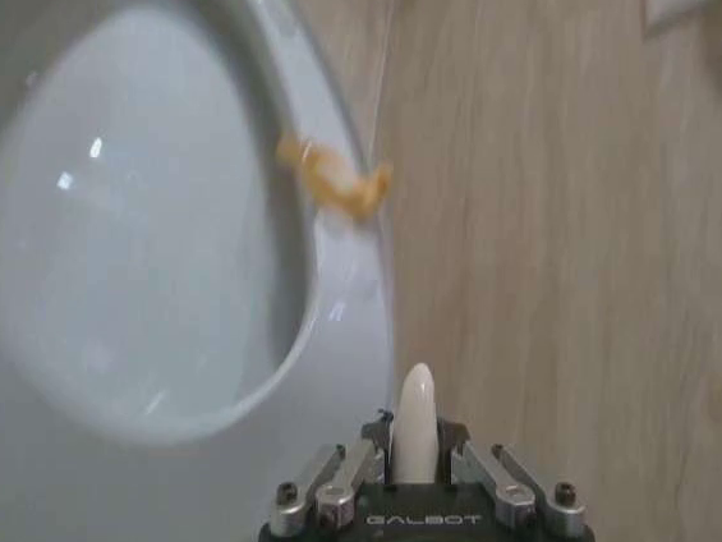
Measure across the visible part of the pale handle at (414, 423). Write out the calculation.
Real size ≈ 2.0 cm
Edge pixels: (392, 423), (436, 423)
Size in the image = 436 - 392 = 44 px
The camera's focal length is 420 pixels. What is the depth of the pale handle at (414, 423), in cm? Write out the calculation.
Depth = focal length · real size / size in the image = 420 · 2.0 / 44 = 19.1 cm
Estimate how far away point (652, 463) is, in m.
0.47
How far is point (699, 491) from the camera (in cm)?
43.4
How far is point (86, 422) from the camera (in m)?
0.19
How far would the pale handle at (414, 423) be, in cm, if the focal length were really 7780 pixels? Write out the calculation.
Depth = focal length · real size / size in the image = 7780 · 2.0 / 44 = 353.6 cm
